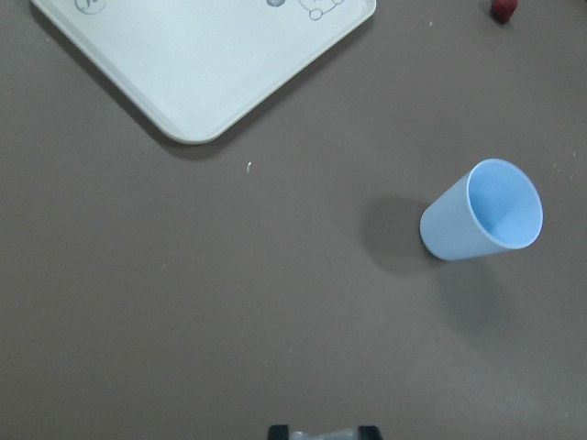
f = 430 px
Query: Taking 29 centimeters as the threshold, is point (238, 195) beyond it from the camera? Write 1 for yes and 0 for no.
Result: 1
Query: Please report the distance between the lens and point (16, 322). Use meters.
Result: Approximately 0.286 meters.
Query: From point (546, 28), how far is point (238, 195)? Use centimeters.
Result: Roughly 53.0 centimeters.
